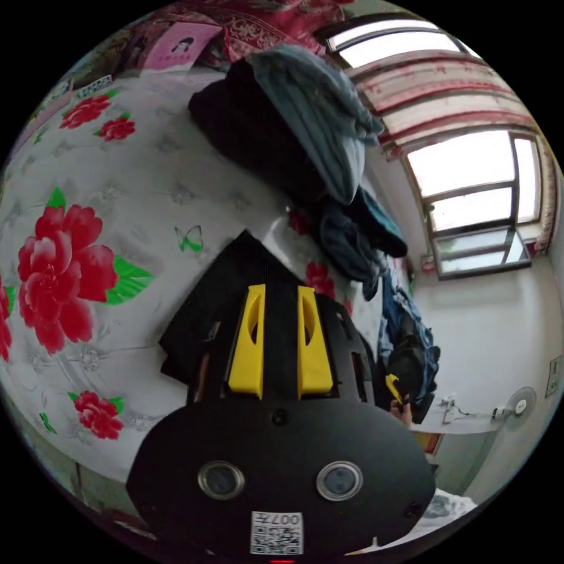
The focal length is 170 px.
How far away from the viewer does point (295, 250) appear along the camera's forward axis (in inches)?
15.45

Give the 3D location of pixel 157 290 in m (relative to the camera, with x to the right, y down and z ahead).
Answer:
(-0.169, 0.010, 0.192)

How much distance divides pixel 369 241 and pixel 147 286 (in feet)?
1.596

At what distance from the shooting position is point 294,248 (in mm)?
392

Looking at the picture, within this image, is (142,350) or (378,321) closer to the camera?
(142,350)

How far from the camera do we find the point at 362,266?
0.421 meters

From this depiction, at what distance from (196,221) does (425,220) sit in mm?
2214

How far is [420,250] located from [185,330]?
241.7 centimetres

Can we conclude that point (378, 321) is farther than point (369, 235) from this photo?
Yes

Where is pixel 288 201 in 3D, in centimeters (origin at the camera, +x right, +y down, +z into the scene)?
(1.6, -20.7, 40.4)

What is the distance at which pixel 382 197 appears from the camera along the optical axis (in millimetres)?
1296

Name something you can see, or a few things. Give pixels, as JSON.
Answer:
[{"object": "flowered bed sheet", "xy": [115, 193]}, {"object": "folded black pants", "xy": [222, 294]}]

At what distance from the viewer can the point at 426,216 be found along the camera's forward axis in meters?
1.429

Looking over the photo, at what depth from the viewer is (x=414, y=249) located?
5.514ft

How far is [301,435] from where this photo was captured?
0.039 metres

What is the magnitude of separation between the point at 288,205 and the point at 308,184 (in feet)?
0.271

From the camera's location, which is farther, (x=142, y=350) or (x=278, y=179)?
(x=278, y=179)

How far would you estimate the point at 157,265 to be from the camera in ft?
0.639
